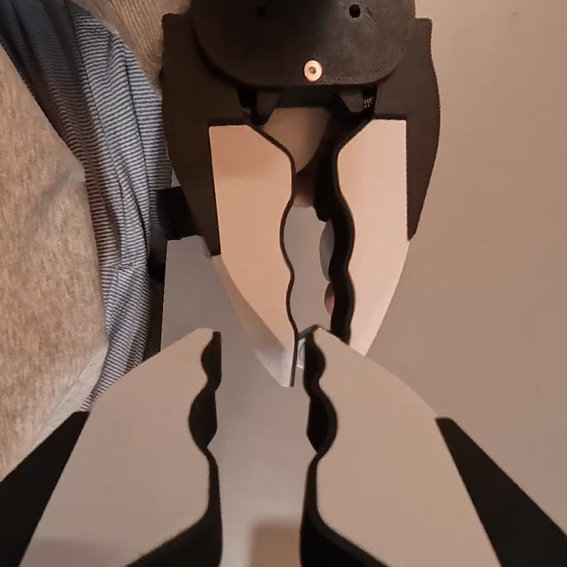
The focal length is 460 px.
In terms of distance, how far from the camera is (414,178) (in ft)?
0.572

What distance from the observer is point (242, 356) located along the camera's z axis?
0.313 m

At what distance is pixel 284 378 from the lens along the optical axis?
170 mm

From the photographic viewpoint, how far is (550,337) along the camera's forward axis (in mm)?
338

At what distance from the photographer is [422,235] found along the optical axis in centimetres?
32.5

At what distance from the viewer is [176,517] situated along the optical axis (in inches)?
2.61

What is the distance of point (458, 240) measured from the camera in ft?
1.075
